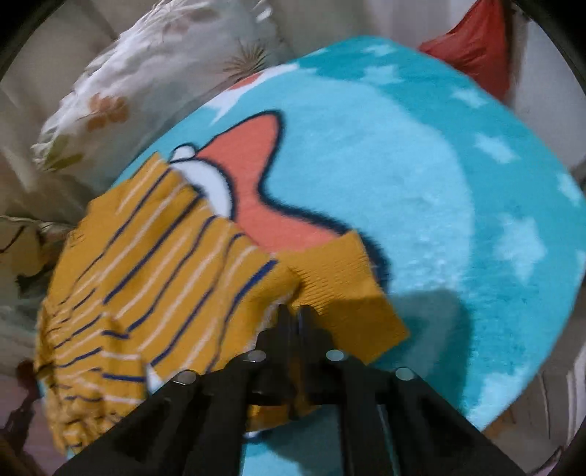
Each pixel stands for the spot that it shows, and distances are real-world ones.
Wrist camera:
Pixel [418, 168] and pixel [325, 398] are 6.8 inches apart.
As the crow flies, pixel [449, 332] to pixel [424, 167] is 5.0 inches.
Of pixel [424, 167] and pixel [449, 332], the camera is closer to pixel [449, 332].
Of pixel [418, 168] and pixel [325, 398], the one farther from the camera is pixel [418, 168].
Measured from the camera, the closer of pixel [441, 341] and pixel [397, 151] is pixel [441, 341].
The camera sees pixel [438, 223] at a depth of 5.2 inches.
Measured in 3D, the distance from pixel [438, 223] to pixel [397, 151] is 2.9 inches.
